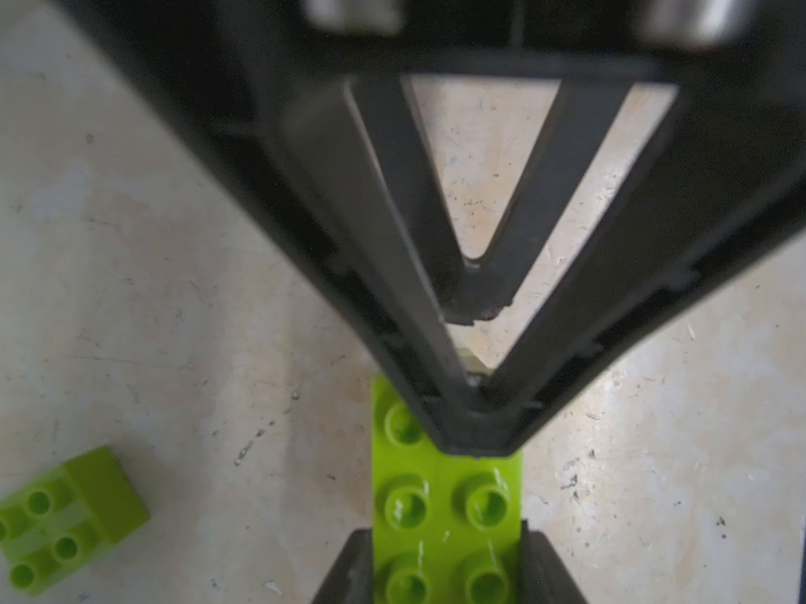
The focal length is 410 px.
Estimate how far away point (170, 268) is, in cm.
14.5
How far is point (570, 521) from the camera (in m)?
0.154
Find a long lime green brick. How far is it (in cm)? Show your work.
Location: (76, 511)
Opposite edges: (36, 479), (88, 562)
Span in the image = sqrt((88 - 36)^2 + (562 - 479)^2) = 98 px
Actual span ≈ 2.9 cm
Depth = focal length * actual span / span in the image = 410 * 2.9 / 98 = 12.1 cm
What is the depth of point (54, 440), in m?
0.145
